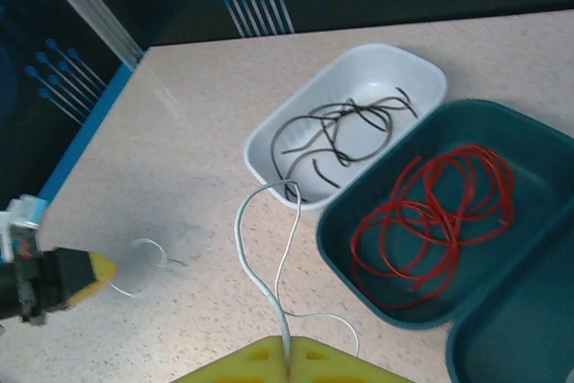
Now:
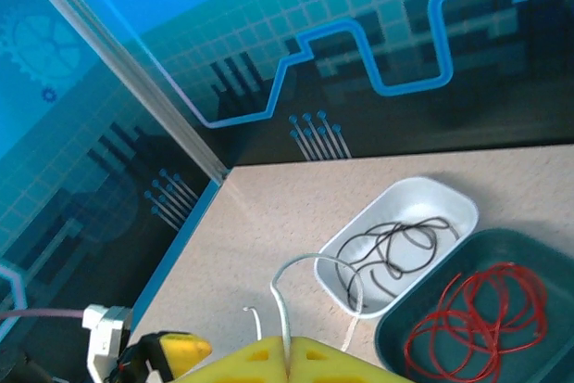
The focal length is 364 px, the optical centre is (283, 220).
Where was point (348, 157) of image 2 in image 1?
[291, 32]
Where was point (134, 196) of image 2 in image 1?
[11, 71]
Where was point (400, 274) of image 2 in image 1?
[348, 162]
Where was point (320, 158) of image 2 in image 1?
[257, 33]
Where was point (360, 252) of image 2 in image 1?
[301, 139]
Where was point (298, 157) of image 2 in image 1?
[231, 33]
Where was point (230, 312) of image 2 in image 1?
[145, 215]
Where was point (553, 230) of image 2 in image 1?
[525, 108]
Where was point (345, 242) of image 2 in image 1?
[283, 125]
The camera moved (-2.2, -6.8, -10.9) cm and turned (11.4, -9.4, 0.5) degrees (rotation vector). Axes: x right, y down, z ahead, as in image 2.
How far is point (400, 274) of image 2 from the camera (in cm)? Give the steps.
In image 1: (348, 162)
Lens distortion: small
Without the rotation = (348, 162) rotated by (-11.4, 9.4, -0.5) degrees = (411, 233)
Shift in y = 233 - 274 = -41 px
Pixels from centre = 233 - 220 = 13 px
Depth = (focal length * move down - pixels from centre * move ahead) / shift = (364 * (-6.8) - 13 * (-10.9)) / (-41) = (-2475.2 - (-141.7)) / (-41) = -2333.5 / (-41) = 56.9 cm
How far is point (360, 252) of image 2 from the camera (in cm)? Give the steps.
In image 1: (301, 139)
Lens distortion: small
Without the rotation = (301, 139) rotated by (-11.4, 9.4, -0.5) degrees = (361, 212)
Shift in y = 212 - 252 = -40 px
Pixels from centre = 212 - 220 = -8 px
Depth = (focal length * move down - pixels from centre * move ahead) / shift = (364 * (-6.8) - (-8) * (-10.9)) / (-40) = (-2475.2 - 87.2) / (-40) = -2562.4 / (-40) = 64.1 cm
